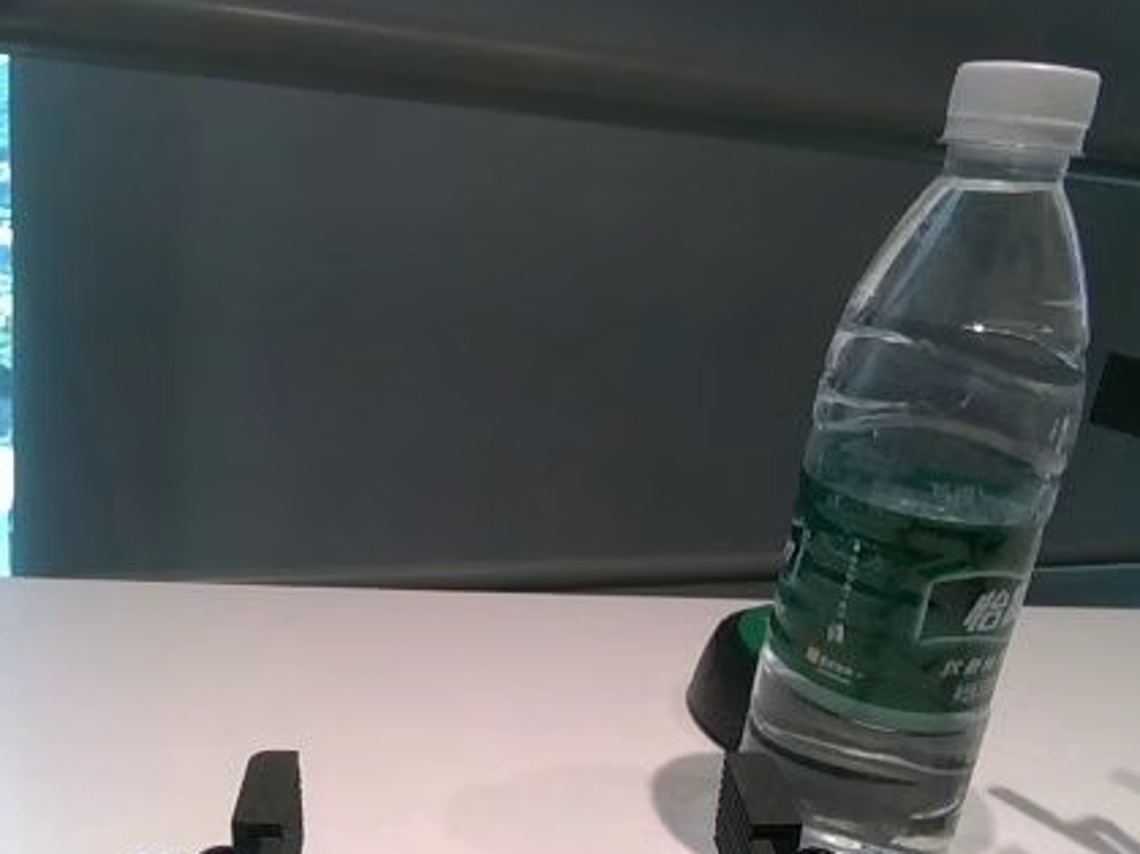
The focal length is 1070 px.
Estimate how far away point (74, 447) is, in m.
0.887
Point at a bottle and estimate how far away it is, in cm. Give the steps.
Position in the image: (950, 373)
Endpoints: (814, 424), (1058, 491)
Apparent size = √((1058 - 814)² + (491 - 424)²) = 253 px
True size ≈ 6.2 cm
Distance = focal length × true size / apparent size = 1070 × 6.2 / 253 = 26.2 cm
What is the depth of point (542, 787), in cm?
34.7
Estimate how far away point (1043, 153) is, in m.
0.246
